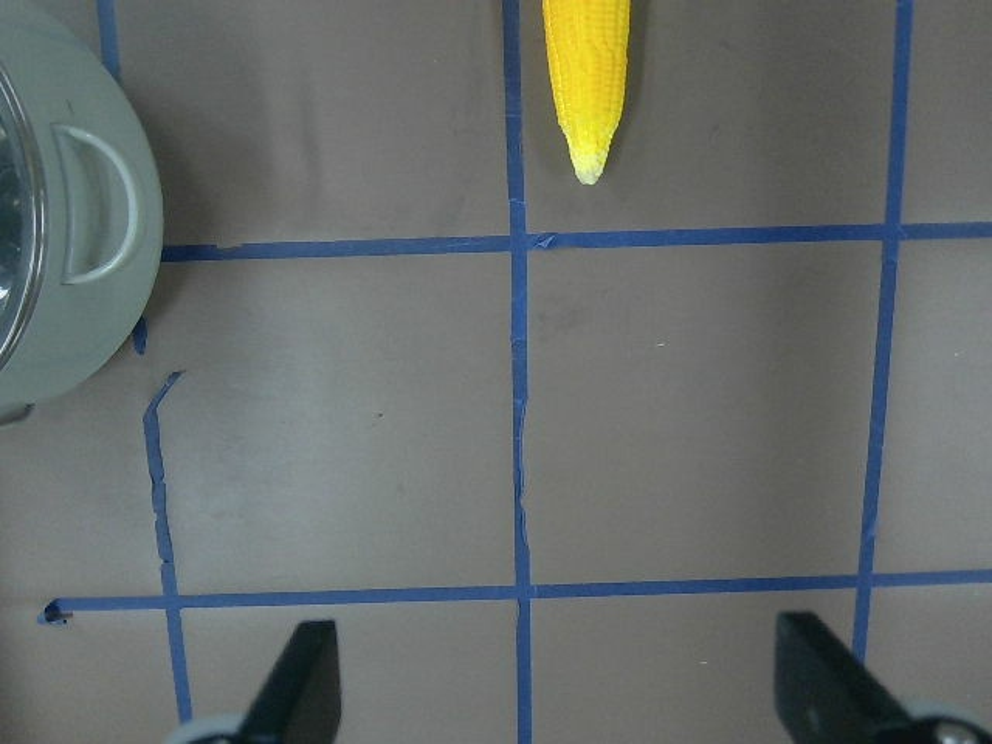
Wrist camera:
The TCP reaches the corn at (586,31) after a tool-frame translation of 1 in right, 9 in up and 10 in forward.
